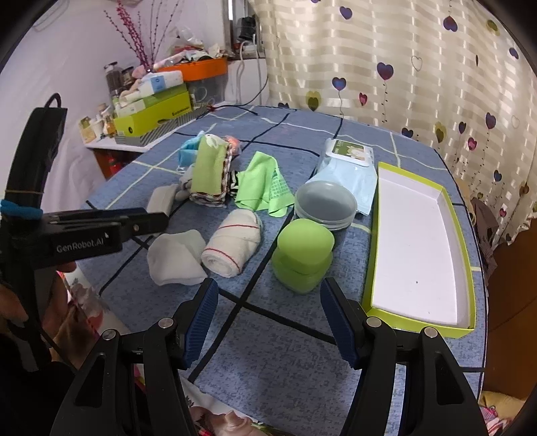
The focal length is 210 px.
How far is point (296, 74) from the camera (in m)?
0.564
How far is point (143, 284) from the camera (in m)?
0.209
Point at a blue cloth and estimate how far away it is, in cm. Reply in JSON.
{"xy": [285, 362], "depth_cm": 15.8}
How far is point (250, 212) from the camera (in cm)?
23.2
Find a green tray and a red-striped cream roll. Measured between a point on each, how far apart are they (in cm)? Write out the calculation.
Green tray: pixel (420, 241), depth ≈ 24.2 cm
Red-striped cream roll: pixel (233, 248), depth ≈ 20.1 cm
Offset in the image plane ≈ 25.6 cm
Depth offset = 24.2 - 20.1 = 4.1 cm
Distance = √(offset in the image plane² + depth offset²) = √(25.6² + 4.1²) = 25.9 cm
